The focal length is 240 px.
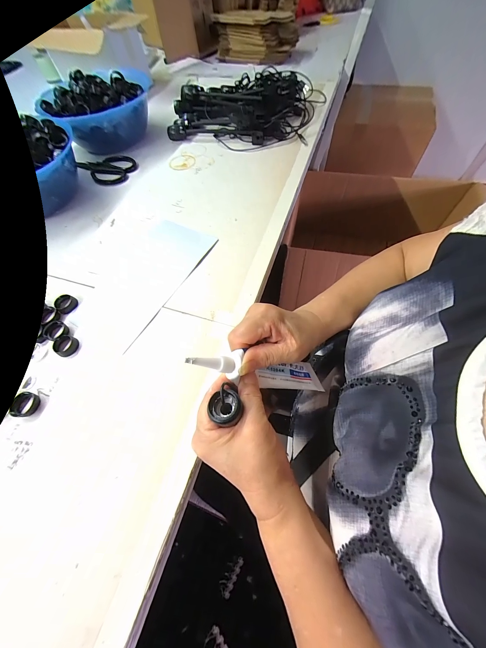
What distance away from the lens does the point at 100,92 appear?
1.672 feet

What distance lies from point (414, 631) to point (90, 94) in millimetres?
853

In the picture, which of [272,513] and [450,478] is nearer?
[450,478]

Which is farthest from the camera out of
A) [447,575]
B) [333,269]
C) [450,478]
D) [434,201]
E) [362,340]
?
[434,201]

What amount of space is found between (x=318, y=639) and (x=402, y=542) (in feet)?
0.309

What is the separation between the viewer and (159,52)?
0.867 meters

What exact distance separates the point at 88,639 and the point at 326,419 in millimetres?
277

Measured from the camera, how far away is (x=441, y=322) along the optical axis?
179 millimetres

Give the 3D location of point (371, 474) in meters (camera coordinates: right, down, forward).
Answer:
(0.093, 0.109, 0.174)

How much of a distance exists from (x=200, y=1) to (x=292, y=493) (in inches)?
51.76

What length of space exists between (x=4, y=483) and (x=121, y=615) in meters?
0.178

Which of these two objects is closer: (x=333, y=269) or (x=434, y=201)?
(x=333, y=269)

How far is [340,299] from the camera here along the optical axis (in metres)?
0.284

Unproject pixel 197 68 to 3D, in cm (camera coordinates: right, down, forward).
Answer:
(-15.3, -85.5, 80.3)

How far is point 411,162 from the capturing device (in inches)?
45.19

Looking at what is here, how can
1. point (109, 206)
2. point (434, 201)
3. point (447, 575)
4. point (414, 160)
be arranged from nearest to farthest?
point (447, 575), point (109, 206), point (434, 201), point (414, 160)

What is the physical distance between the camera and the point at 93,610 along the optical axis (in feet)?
0.681

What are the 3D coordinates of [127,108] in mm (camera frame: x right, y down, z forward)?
(-236, -442, 491)

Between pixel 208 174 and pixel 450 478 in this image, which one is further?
pixel 208 174

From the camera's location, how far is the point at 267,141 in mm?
531

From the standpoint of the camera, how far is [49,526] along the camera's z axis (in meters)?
0.239

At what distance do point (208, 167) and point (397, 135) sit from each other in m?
1.090

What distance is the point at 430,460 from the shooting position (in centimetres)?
15.7
